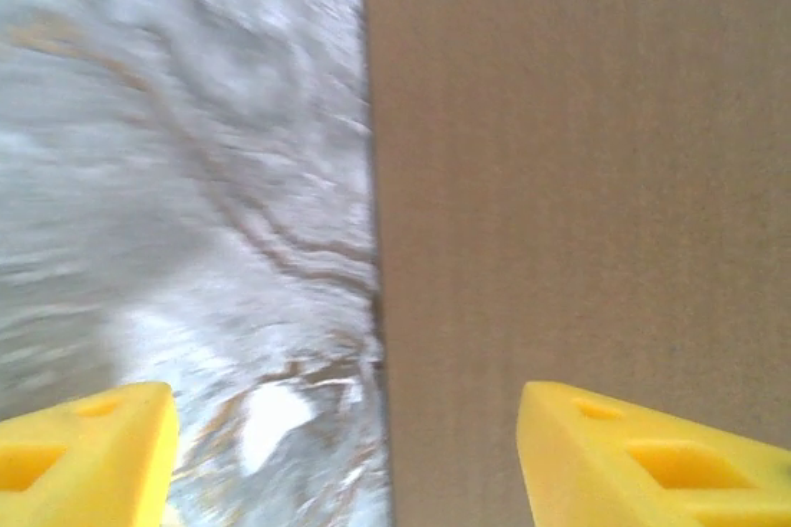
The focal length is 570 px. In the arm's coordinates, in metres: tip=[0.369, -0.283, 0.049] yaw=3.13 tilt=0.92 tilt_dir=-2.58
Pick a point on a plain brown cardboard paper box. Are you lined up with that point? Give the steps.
Plain brown cardboard paper box: pixel (579, 15)
Where the gripper would land, going straight down: (223, 372)
Error right in the image ≈ 0.048 m
Error up in the image ≈ 0.074 m
Image right, in the arm's axes = (cos(yaw), sin(yaw)) = (cos(3.13), sin(3.13)) = (-1.000, 0.012)
Image up, in the arm's axes = (-sin(yaw), cos(yaw)) = (-0.012, -1.000)
Move = error right × image right + error up × image up = 0.048 × (-1.000, 0.012) + 0.074 × (-0.012, -1.000) = (-0.049, -0.073) m
Goal = tip + move = (0.369, -0.283) + (-0.049, -0.073) = (0.320, -0.356) m
Distance to move = √((-0.049)² + (-0.073)²) = 0.088 m
Lined up (within 0.02 m)? 0.088 ≥ 0.02, so no
